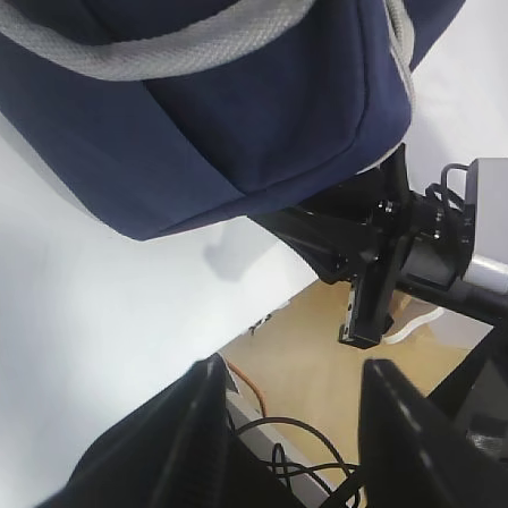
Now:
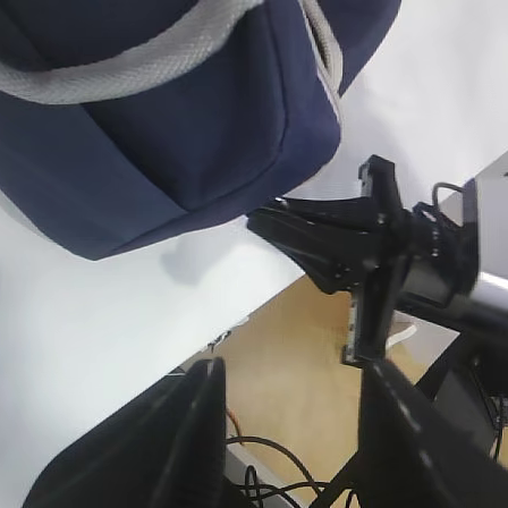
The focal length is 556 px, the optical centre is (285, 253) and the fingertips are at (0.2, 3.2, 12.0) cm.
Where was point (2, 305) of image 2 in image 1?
[48, 284]
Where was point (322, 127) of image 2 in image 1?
[396, 108]
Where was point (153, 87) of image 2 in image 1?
[221, 64]
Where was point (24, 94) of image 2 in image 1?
[83, 69]
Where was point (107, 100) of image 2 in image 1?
[171, 77]
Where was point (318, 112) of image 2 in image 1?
[393, 92]
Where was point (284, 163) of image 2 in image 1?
[359, 147]
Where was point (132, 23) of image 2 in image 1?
out of view
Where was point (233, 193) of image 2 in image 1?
[298, 177]
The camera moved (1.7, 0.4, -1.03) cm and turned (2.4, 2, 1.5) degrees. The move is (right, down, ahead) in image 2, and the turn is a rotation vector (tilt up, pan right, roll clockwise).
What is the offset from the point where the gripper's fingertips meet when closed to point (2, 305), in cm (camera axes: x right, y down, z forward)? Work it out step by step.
Same point in image 1: (48, 284)
Lens distortion: small
Without the rotation = (48, 284) rotated by (-2.4, -2, -1.5) degrees = (25, 315)
Disparity in x = 25 - 2 = 23 px
Pixels from centre = 25 - 285 = -260 px
Depth = (focal length × move right - pixels from centre × move ahead) / disparity = (556 × 1.7 - (-260) × (-1.03)) / 23 = (945.2 - 267.8) / 23 = 677.4 / 23 = 29.5 cm
Right of the camera ≈ -14.9 cm
Down from the camera ≈ 2.7 cm
From the fingertips = (right, down, depth) - fingertips = (-14.9, 2.7, 29.5) - (0.2, 3.2, 12.0) = (-15.1, -0.5, 17.5) cm
Would the fingertips close on that exact spot? no
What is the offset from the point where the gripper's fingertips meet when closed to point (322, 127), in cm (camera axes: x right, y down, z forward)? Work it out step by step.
Same point in image 1: (396, 108)
Lens distortion: small
Without the rotation = (396, 108) rotated by (-2.4, -2, -1.5) degrees = (371, 131)
Disparity in x = 371 - 322 = 49 px
Pixels from centre = 371 - 285 = 86 px
Depth = (focal length × move right - pixels from centre × move ahead) / disparity = (556 × 1.7 - 86 × (-1.03)) / 49 = (945.2 - (-88.58)) / 49 = 1033.78 / 49 = 21.1 cm
Right of the camera = (x - centre x) × depth / focal length = (322 - 285) × 21.1 / 556 = 1.4 cm
Down from the camera = (y - centre y) × depth / focal length = (127 - 253) × 21.1 / 556 = -4.8 cm
From the fingertips = (right, down, depth) - fingertips = (1.4, -4.8, 21.1) - (0.2, 3.2, 12.0) = (1.2, -8.0, 9.1) cm
Would the fingertips close on that exact spot? no
